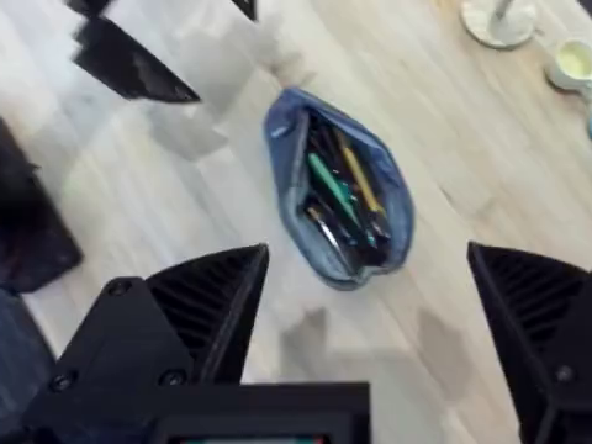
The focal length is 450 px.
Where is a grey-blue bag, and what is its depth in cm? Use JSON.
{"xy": [287, 122], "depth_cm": 46.8}
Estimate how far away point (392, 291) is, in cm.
50.7
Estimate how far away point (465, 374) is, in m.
0.494
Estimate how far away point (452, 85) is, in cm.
56.8
